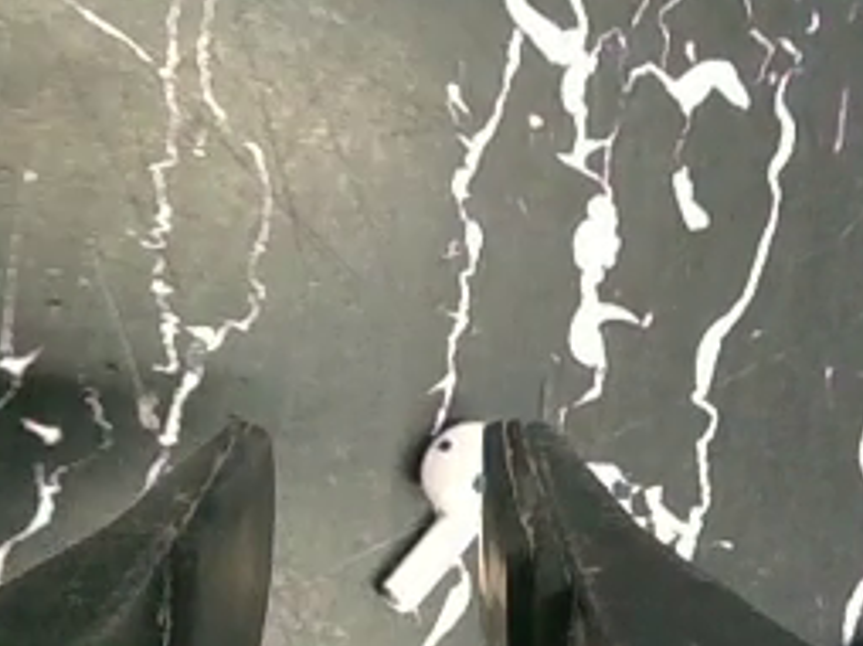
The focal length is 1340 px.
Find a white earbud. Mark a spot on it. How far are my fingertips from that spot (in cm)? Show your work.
Where the fingertips would meet: pixel (374, 446), depth: about 14.9 cm
White earbud: pixel (456, 450), depth: about 21.8 cm
Ahead = object depth - fingertip depth = 21.8 - 14.9 = 6.9 cm
Right of the fingertips: about 1.0 cm
Down from the fingertips: about 0.8 cm
Total distance = sqrt(ahead^2 + right^2 + down^2) = sqrt(6.9^2 + 1.0^2 + 0.8^2) = 7.0 cm
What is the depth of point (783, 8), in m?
0.24
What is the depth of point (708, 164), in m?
0.23
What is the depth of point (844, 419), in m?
0.25
